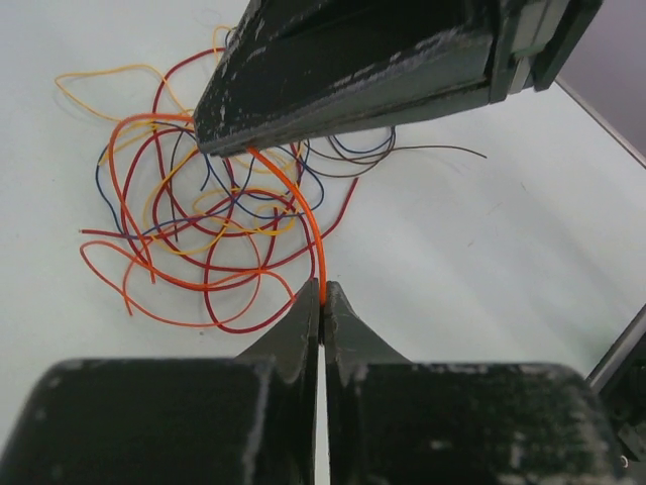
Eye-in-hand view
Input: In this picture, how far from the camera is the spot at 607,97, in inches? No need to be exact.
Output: It's roughly 21 in from the lens.
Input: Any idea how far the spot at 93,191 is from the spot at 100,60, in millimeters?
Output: Looks like 149 mm.
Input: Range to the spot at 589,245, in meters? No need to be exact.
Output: I'd estimate 0.42 m.
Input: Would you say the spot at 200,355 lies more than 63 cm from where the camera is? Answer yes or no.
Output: No.
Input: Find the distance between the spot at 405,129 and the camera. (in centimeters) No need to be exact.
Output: 43 cm.
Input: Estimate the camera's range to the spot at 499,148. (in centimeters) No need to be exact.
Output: It's roughly 45 cm from the lens.
